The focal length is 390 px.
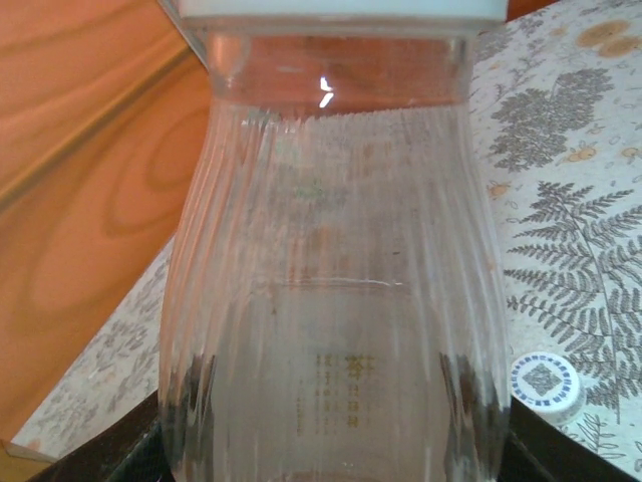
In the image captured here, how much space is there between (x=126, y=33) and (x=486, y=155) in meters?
0.601

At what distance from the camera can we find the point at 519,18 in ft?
1.555

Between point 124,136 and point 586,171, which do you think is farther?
point 124,136

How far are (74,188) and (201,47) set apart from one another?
35.9 centimetres

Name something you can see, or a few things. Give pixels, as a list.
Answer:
- clear bottle (331, 301)

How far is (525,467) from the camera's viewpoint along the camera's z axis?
59 mm

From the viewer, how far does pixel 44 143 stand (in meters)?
0.521

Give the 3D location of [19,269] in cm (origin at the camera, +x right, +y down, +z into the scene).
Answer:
(-38.0, 3.7, 48.7)

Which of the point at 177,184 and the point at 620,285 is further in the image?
the point at 177,184

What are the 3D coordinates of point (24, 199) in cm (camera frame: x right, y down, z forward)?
(-38.3, -5.2, 49.9)

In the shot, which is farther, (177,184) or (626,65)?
(177,184)

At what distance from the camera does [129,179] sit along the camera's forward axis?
24.02 inches

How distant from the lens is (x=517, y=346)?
0.654 ft

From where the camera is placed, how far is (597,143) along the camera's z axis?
266mm

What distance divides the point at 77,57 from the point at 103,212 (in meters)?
0.226

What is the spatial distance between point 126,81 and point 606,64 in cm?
63.1

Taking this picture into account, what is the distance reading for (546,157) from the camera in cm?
28.3

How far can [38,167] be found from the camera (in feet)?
1.686
